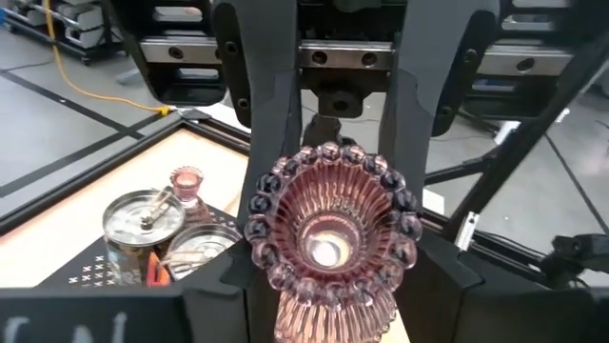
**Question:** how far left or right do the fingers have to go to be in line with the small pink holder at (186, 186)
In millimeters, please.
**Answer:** left 145

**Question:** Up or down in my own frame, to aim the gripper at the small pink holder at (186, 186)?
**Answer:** down

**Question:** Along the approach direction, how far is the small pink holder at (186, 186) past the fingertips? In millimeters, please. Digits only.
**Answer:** 219

